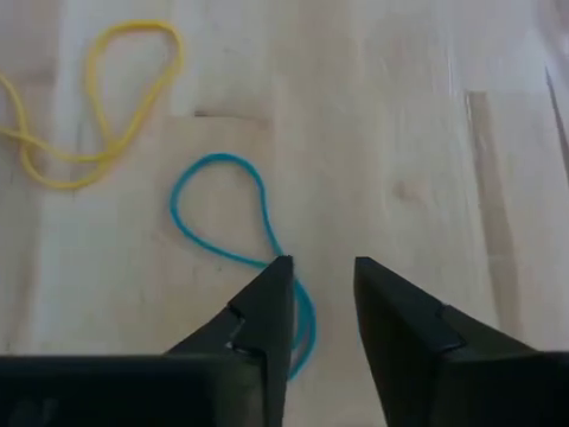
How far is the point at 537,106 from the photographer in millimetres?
174

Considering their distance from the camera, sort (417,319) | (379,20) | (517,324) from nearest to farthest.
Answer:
(417,319) < (517,324) < (379,20)

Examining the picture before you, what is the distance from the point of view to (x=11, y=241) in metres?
0.147

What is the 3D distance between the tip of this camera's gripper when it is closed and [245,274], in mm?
50

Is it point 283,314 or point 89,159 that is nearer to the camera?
point 283,314

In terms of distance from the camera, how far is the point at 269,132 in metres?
0.163

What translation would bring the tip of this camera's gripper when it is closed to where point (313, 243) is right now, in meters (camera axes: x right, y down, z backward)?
(-0.002, -0.006, -0.045)

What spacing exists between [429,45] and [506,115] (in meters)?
0.048

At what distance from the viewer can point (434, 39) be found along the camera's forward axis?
7.00 inches

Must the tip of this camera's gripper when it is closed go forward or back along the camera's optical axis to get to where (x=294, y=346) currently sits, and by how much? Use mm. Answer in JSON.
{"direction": "forward", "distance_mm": 35}

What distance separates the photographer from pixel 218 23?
0.172 m

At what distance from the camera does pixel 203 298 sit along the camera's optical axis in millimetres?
147

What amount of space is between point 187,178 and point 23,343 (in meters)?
0.083

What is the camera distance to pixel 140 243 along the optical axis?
0.490 ft

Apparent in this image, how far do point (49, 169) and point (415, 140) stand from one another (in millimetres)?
151

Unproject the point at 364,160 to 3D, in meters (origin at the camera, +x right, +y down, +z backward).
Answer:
(0.034, -0.022, -0.163)

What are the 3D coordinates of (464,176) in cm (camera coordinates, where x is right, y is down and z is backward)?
(7.8, -1.6, -16.4)

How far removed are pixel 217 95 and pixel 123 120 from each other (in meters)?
0.040

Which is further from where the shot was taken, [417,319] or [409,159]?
[409,159]

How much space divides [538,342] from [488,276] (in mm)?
32

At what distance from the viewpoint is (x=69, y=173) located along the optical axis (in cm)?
15.3

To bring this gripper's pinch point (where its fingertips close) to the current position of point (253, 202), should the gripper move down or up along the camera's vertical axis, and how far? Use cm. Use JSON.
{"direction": "up", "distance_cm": 2.3}

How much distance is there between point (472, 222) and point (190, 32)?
0.147 meters

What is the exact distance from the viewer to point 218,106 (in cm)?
16.4

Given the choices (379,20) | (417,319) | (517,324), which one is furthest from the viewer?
(379,20)

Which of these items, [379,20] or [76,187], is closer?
[76,187]

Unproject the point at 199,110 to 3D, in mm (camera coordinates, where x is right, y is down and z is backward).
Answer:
(-35, -43, -163)
